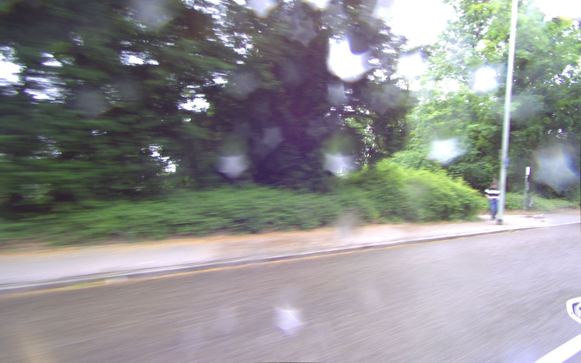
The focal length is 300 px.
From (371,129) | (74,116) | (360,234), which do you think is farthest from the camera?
(371,129)

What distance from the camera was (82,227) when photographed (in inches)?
250

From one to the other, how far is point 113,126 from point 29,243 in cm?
274

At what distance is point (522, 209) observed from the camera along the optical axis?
16560mm

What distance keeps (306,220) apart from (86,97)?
6170 millimetres

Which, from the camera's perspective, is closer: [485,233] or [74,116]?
[74,116]

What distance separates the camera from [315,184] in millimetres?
10318

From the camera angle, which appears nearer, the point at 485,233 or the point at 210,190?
the point at 210,190

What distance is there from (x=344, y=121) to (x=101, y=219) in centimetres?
949

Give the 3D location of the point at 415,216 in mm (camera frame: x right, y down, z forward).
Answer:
(4763, 1203, 11553)

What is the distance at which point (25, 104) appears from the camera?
18.4 ft

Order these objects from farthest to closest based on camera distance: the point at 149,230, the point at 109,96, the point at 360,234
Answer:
1. the point at 360,234
2. the point at 149,230
3. the point at 109,96

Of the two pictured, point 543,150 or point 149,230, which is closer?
point 149,230

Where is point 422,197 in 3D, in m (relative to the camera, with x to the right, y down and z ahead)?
(5.13, 0.53, 11.74)

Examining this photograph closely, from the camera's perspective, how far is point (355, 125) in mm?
12679

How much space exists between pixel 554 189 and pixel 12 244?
89.5ft

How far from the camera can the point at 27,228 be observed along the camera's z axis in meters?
6.06

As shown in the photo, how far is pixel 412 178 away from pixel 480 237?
4106 mm

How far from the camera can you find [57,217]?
21.2 feet

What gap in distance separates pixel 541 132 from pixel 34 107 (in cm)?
2598

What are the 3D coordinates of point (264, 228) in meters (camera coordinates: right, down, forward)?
(-0.79, 1.22, 8.40)

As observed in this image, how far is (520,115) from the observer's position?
58.5 ft

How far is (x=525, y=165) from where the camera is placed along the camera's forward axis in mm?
17619
